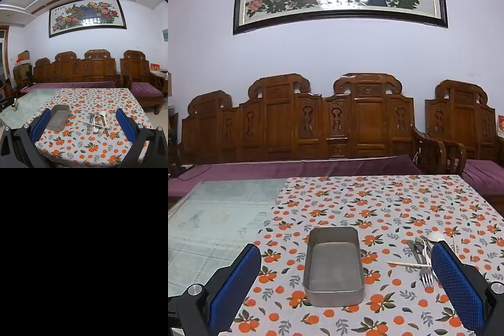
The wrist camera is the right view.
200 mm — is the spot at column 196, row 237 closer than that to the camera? No
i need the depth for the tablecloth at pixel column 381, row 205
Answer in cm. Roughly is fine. Approximately 72 cm
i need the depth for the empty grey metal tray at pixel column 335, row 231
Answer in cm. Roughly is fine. Approximately 53 cm
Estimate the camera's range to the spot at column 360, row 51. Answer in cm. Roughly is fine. Approximately 147 cm
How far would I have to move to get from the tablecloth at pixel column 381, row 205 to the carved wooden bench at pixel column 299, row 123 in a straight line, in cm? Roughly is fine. Approximately 109 cm
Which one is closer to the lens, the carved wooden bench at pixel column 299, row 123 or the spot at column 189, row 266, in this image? The spot at column 189, row 266
